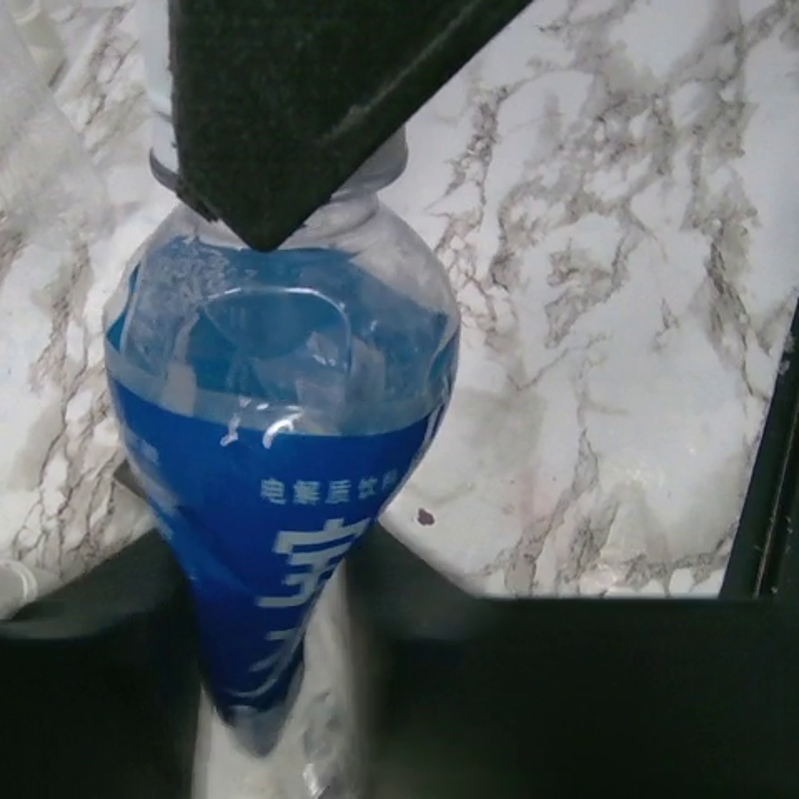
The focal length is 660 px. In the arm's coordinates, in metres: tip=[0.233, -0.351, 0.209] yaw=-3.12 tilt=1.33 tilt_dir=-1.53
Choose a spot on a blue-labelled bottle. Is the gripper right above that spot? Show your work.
Blue-labelled bottle: at (280, 378)
Where the gripper would land: (280, 490)
Offset right in the picture ≈ 0.011 m
Offset up in the picture ≈ -0.014 m (measured parallel to the ground, though from here the point appears above the landing spot)
Picture right, in the arm's axes = (cos(yaw), sin(yaw)) = (cos(-3.12), sin(-3.12)) = (-1.000, -0.022)
Picture up, in the arm's axes = (-sin(yaw), cos(yaw)) = (0.022, -1.000)
Move = offset right * picture right + offset up * picture up = 0.011 * (-1.000, -0.022) + (-0.014) * (0.022, -1.000) = (-0.011, 0.014) m
Goal = tip + move = (0.233, -0.351) + (-0.011, 0.014) = (0.222, -0.337) m
Length of the move = sqrt((-0.011)^2 + 0.014^2) = 0.018 m
Lined up (within 0.02 m)? 0.018 < 0.02, so yes
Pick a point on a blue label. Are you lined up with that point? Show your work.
Blue label: at (262, 511)
Where the gripper would land: (280, 490)
Offset right in the picture ≈ 0.007 m (measured parallel to the ground, though from here the point appears left of the landing spot)
Offset up in the picture ≈ -0.026 m
Picture right, in the arm's axes = (cos(yaw), sin(yaw)) = (cos(-3.12), sin(-3.12)) = (-1.000, -0.022)
Picture up, in the arm's axes = (-sin(yaw), cos(yaw)) = (0.022, -1.000)
Move = offset right * picture right + offset up * picture up = 0.007 * (-1.000, -0.022) + (-0.026) * (0.022, -1.000) = (-0.008, 0.026) m
Goal = tip + move = (0.233, -0.351) + (-0.008, 0.026) = (0.225, -0.325) m
Length of the move = sqrt((-0.008)^2 + 0.026^2) = 0.027 m
Lined up (within 0.02 m)? 0.027 >= 0.02, so no
